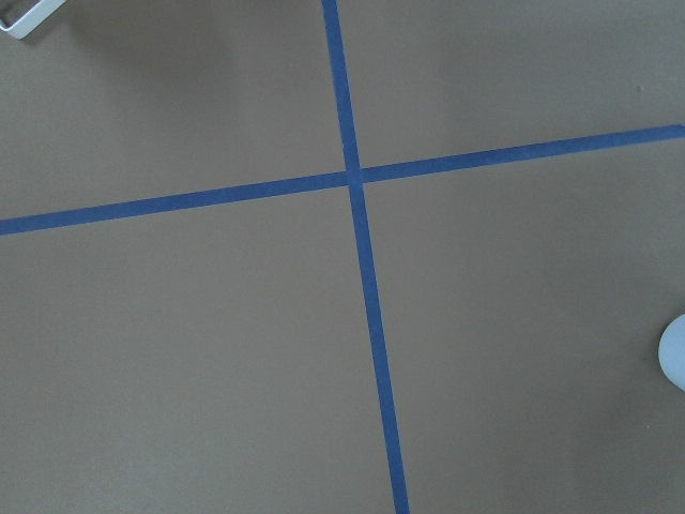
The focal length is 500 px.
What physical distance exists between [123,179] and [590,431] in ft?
1.229

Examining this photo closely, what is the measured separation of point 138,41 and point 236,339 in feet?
0.690

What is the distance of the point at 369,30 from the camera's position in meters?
0.335

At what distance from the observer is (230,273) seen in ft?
1.124

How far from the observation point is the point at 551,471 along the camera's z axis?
36.3 cm

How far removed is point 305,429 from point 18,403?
0.199 m

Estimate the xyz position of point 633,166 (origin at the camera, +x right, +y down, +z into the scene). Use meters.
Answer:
(0.204, -0.066, 0.349)

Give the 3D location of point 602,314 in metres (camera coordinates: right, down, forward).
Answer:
(0.185, 0.039, 0.356)

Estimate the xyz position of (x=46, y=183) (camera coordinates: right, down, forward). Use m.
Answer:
(-0.199, -0.051, 0.333)

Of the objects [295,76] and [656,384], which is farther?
[656,384]

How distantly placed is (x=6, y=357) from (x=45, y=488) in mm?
97

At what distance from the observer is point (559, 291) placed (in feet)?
1.160

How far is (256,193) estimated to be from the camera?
0.339 meters

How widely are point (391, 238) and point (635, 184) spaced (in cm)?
17.7

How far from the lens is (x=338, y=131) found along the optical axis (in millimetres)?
339

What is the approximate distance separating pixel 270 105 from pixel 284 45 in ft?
0.133

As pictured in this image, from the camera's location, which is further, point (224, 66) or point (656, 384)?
point (656, 384)

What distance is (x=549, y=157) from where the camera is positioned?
34.6 cm

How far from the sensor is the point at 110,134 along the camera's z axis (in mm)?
333

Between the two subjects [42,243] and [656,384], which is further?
[656,384]

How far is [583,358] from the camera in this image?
1.174 feet
